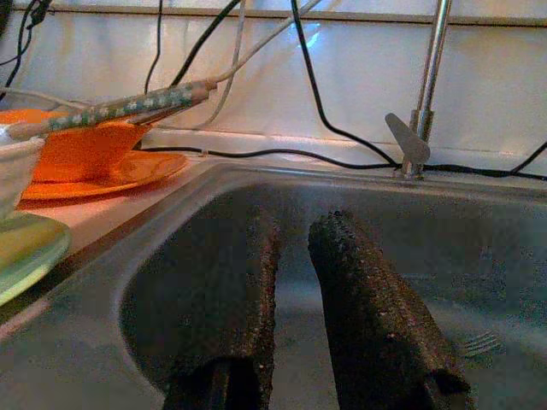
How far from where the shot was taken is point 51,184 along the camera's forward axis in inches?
12.78

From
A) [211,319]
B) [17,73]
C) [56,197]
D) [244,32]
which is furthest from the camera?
[17,73]

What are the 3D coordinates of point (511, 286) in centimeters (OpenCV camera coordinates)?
(28.6, 10.5, 40.8)

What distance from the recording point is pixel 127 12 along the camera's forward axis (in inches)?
19.38

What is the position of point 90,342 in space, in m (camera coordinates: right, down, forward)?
(-0.068, 0.054, 0.127)

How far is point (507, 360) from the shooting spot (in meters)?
0.387

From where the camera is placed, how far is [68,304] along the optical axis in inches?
5.91

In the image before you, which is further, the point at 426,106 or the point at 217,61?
the point at 217,61

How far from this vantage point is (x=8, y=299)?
137 mm

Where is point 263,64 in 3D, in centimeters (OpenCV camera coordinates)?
(-1.2, -18.8, 47.9)

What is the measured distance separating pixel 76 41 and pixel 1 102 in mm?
161

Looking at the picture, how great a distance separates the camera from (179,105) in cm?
18.4

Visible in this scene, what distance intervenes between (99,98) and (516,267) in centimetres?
61.5

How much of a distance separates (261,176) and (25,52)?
42.7cm

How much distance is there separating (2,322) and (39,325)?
0.045ft

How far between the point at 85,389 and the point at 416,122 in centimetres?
43.2

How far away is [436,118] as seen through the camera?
0.479 m

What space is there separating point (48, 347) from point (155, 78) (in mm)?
456

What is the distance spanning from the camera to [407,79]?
0.461 m

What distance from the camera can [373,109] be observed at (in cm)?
48.1

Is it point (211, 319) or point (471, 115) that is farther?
point (471, 115)

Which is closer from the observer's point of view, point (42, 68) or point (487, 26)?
point (487, 26)

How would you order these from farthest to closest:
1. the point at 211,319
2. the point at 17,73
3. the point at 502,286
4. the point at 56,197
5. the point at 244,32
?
the point at 17,73, the point at 244,32, the point at 502,286, the point at 56,197, the point at 211,319
